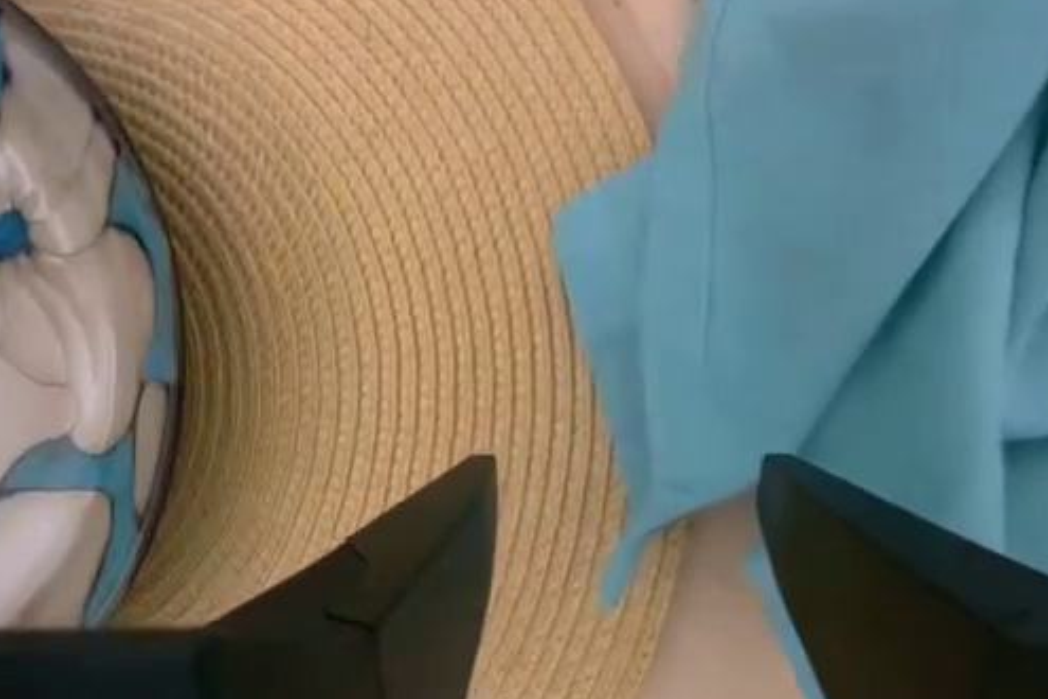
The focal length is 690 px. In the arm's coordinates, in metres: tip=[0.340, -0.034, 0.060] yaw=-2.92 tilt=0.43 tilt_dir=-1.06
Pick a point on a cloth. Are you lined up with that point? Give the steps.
Cloth: at (900, 272)
Going straight down, the gripper lands at: (636, 448)
Offset right in the image ≈ 0.062 m
Offset up in the image ≈ 0.041 m
Image right, in the arm's axes = (cos(yaw), sin(yaw)) = (cos(-2.92), sin(-2.92)) = (-0.976, -0.220)
Image up, in the arm's axes = (-sin(yaw), cos(yaw)) = (0.220, -0.976)
Move = offset right × image right + offset up × image up = 0.062 × (-0.976, -0.220) + 0.041 × (0.220, -0.976) = (-0.051, -0.054) m
Goal = tip + move = (0.340, -0.034) + (-0.051, -0.054) = (0.289, -0.088) m
Distance to move = √((-0.051)² + (-0.054)²) = 0.074 m
Lined up (within 0.02 m)? 0.074 ≥ 0.02, so no
